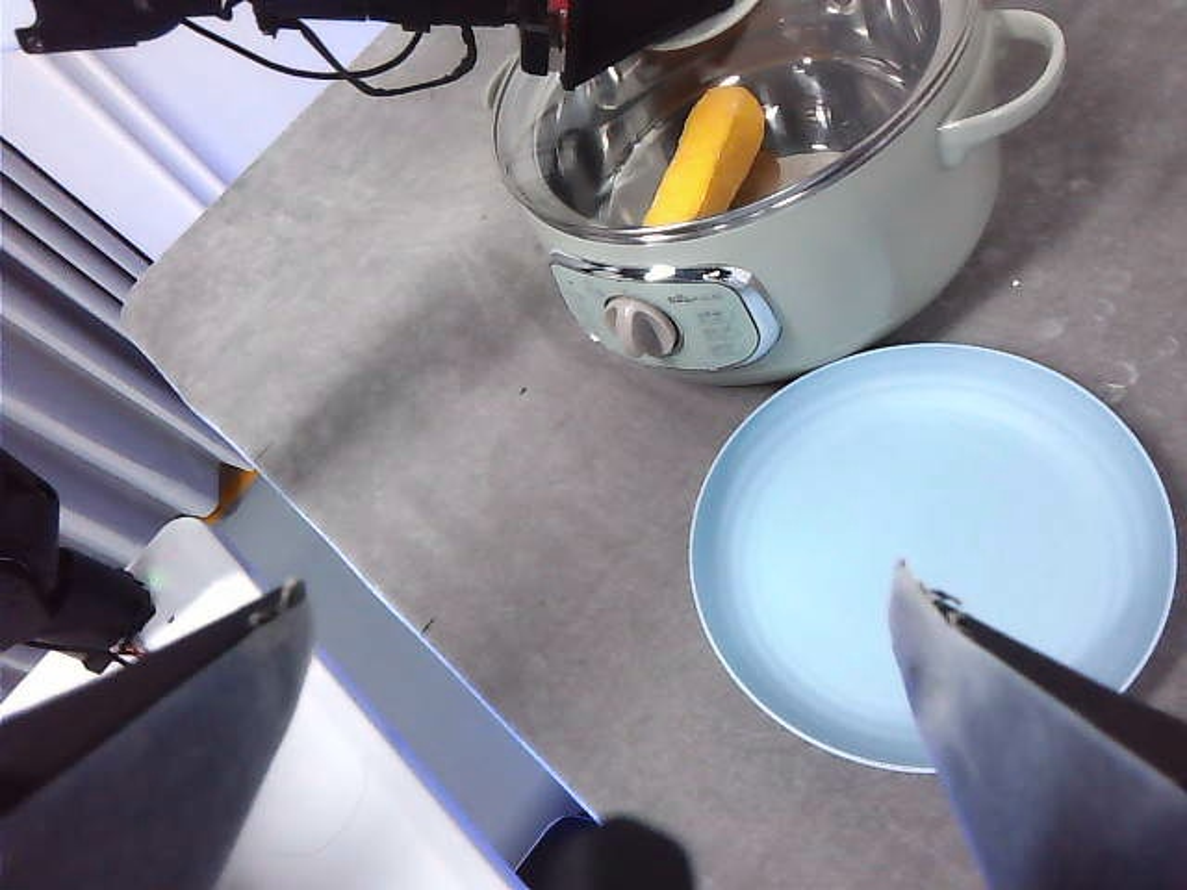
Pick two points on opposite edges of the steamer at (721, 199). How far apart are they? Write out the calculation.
Real size ≈ 22.0 cm
Edge pixels: (543, 246), (1028, 119)
Size in pixels = sqrt((1028 - 543)^2 + (246 - 119)^2) = 501 px
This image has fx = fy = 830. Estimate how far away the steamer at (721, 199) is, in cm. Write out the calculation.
Depth = focal length * real size / size in pixels = 830 * 22.0 / 501 = 36.4 cm
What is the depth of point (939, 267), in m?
0.412
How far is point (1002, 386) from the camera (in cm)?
39.9
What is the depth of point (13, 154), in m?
1.311
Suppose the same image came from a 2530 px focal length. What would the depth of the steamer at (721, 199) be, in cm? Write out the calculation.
Depth = focal length * real size / size in pixels = 2530 * 22.0 / 501 = 111.1 cm
